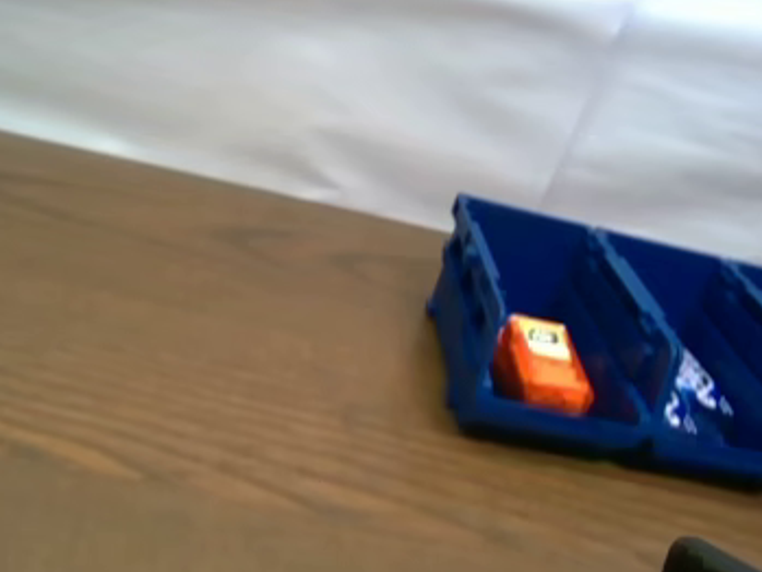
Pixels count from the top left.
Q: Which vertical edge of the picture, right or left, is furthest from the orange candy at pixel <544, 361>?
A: left
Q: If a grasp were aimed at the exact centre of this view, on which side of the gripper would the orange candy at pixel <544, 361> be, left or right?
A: right
